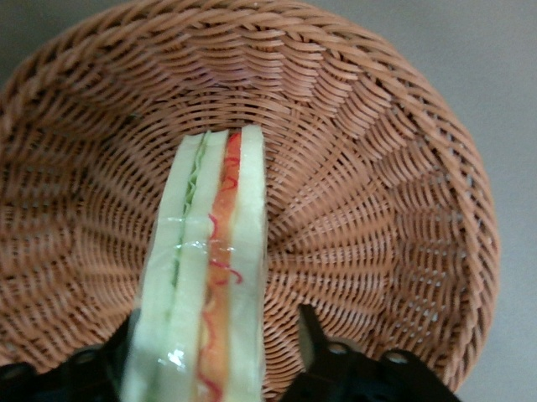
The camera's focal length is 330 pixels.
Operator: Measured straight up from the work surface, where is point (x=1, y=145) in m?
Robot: 0.052 m.
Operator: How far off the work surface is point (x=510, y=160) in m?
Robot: 0.000 m.
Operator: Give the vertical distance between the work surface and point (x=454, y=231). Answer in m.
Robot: 0.046 m.
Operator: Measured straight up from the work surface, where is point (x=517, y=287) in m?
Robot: 0.000 m.
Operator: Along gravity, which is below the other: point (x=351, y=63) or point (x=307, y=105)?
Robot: Point (x=307, y=105).
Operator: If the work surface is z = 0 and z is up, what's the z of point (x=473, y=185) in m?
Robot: 0.050 m.
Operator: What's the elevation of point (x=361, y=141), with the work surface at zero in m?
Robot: 0.018 m.
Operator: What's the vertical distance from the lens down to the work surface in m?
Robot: 0.211 m.
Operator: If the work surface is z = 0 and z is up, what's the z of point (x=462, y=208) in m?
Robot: 0.053 m.
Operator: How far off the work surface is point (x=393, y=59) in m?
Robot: 0.052 m.
